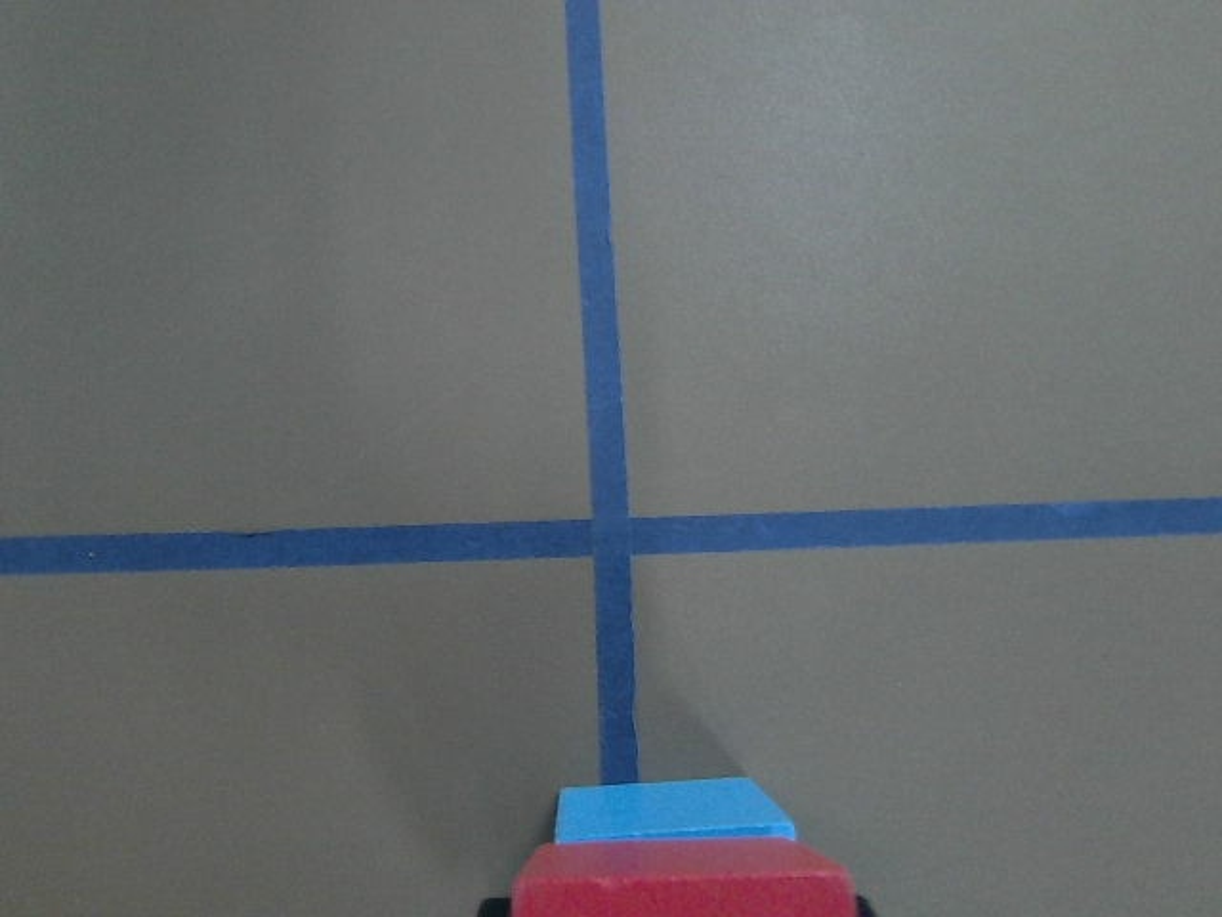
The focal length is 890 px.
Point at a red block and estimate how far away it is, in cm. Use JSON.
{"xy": [728, 877], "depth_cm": 14.6}
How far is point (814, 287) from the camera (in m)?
0.250
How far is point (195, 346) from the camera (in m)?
0.243
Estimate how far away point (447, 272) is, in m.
0.248
